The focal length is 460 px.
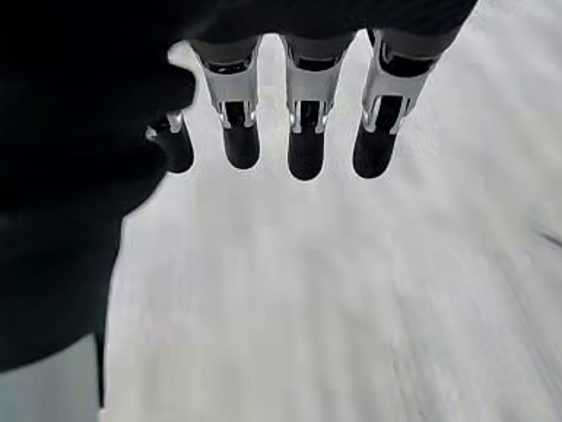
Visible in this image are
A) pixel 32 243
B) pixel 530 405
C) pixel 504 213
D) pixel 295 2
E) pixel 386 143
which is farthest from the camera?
pixel 504 213

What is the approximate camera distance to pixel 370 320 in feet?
1.887

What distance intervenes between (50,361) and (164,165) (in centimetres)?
3.3

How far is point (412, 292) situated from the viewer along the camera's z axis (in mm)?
590

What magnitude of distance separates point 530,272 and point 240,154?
0.549 m

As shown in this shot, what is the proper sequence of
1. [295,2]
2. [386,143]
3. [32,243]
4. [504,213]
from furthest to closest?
1. [504,213]
2. [386,143]
3. [295,2]
4. [32,243]

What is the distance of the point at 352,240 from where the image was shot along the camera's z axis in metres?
0.641

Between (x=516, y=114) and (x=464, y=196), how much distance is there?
187mm

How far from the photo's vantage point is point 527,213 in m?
0.659

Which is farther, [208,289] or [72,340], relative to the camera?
[208,289]

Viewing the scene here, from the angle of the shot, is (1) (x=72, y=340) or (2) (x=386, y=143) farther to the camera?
(2) (x=386, y=143)

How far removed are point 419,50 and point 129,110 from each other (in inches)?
3.20

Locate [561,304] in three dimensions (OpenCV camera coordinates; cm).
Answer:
(35.4, 11.8, 58.0)

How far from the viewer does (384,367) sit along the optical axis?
543 mm

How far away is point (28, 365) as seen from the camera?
6.0cm

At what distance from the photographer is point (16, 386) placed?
0.059m

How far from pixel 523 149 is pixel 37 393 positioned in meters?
0.785

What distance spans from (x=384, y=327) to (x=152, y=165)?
54.2 centimetres

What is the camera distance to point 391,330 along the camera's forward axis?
56.6cm

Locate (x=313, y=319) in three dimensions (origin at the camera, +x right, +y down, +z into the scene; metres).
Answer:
(0.042, 0.140, 0.590)

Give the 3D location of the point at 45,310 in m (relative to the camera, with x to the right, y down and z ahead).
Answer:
(-0.031, 0.013, 0.061)

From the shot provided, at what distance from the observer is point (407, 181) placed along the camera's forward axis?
0.695 metres

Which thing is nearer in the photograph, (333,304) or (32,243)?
(32,243)
